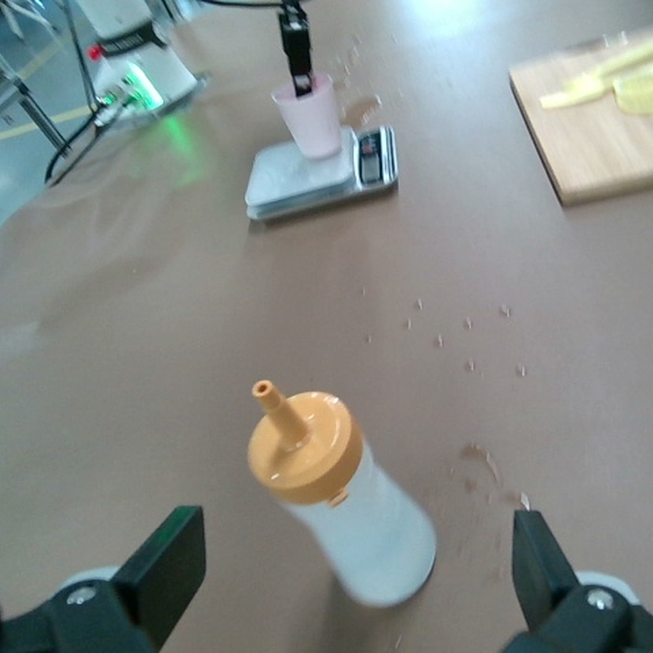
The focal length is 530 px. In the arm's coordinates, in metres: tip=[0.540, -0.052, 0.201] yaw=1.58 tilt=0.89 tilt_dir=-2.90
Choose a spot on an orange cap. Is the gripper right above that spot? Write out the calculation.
Orange cap: pixel (308, 441)
Going straight down, the gripper lands at: (472, 652)
Error right in the picture ≈ -0.043 m
Error up in the picture ≈ 0.059 m
Picture right, in the arm's axes = (cos(yaw), sin(yaw)) = (cos(1.58), sin(1.58)) = (-0.009, 1.000)
Picture up, in the arm's axes = (-sin(yaw), cos(yaw)) = (-1.000, -0.009)
Move = error right × picture right + error up × picture up = -0.043 × (-0.009, 1.000) + 0.059 × (-1.000, -0.009) = (-0.059, -0.044) m
Goal = tip + move = (0.540, -0.052) + (-0.059, -0.044) = (0.481, -0.096) m
Distance to move = √((-0.059)² + (-0.044)²) = 0.074 m
Lined up (within 0.02 m)? 0.074 ≥ 0.02, so no
